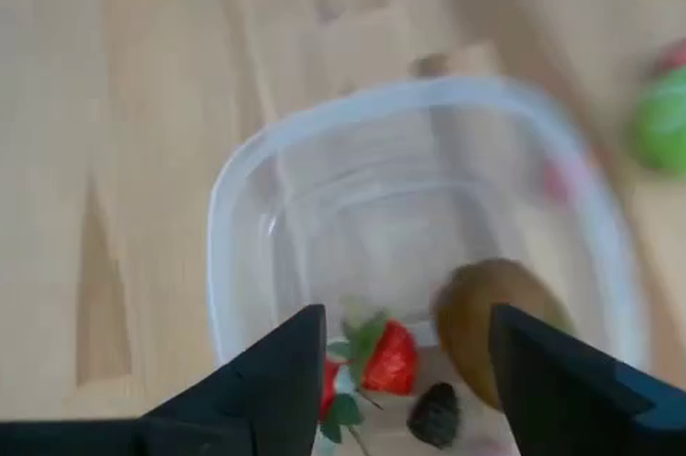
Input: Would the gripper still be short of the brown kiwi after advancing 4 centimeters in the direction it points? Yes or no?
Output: Yes.
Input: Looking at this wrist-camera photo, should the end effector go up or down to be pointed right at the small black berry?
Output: Down.
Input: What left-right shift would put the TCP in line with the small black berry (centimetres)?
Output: Right: 2.0 centimeters.
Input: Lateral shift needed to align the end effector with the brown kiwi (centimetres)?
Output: Right: 4.2 centimeters.
